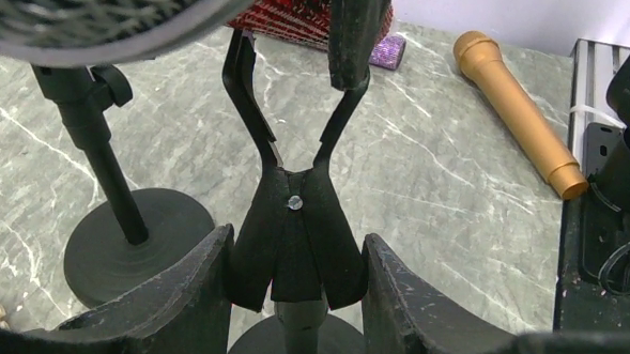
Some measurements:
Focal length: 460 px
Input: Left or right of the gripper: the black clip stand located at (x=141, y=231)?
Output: left
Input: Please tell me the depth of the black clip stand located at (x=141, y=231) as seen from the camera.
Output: approximately 13.6 inches
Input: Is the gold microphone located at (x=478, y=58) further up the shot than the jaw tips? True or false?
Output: true
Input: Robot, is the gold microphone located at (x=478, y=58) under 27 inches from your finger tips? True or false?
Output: true
